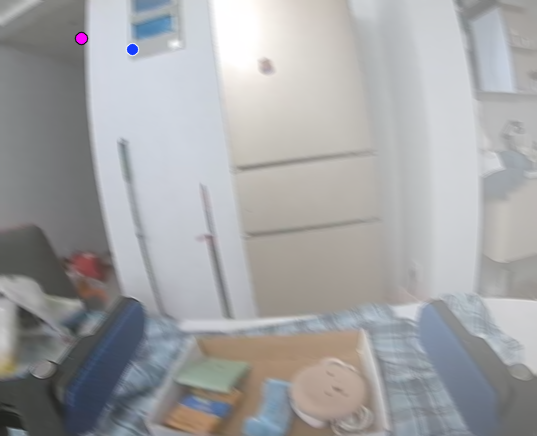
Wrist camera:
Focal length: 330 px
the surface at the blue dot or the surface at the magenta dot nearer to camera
the surface at the blue dot
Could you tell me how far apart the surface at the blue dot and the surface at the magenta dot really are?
1.68 metres
